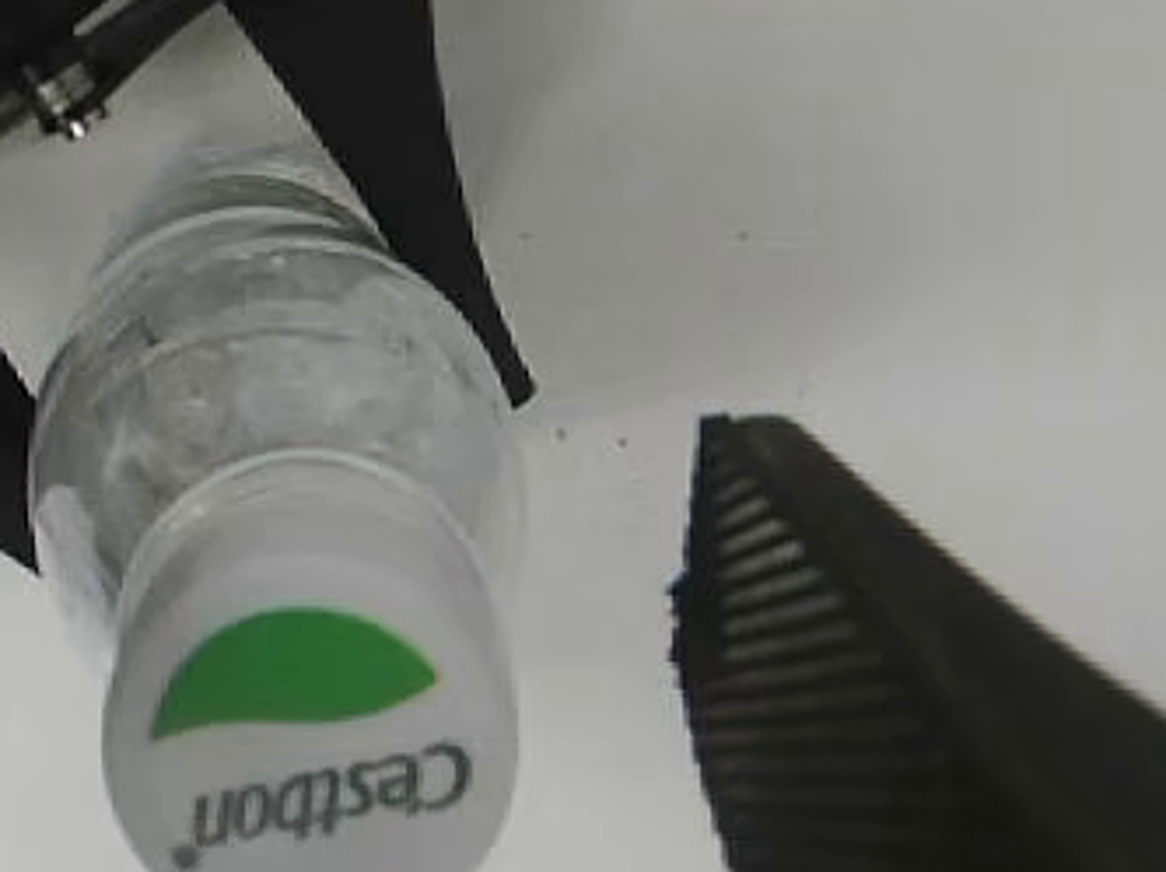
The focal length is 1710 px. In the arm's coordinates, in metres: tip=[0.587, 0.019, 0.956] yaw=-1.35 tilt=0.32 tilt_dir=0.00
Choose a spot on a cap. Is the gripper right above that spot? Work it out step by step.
Cap: at (306, 779)
Where the gripper would land: (294, 488)
Offset right in the picture ~ 0.000 m
Offset up in the picture ~ -0.019 m
Picture right, in the arm's axes = (cos(yaw), sin(yaw)) = (cos(-1.35), sin(-1.35)) = (0.219, -0.976)
Picture up, in the arm's axes = (-sin(yaw), cos(yaw)) = (0.976, 0.219)
Move = offset right * picture right + offset up * picture up = 0.000 * (0.219, -0.976) + (-0.019) * (0.976, 0.219) = (-0.019, -0.004) m
New position = tip + move = (0.587, 0.019) + (-0.019, -0.004) = (0.568, 0.015) m
Length of the move = sqrt((-0.019)**2 + (-0.004)**2) = 0.019 m
Lined up (within 0.02 m)? 0.019 < 0.02, so yes
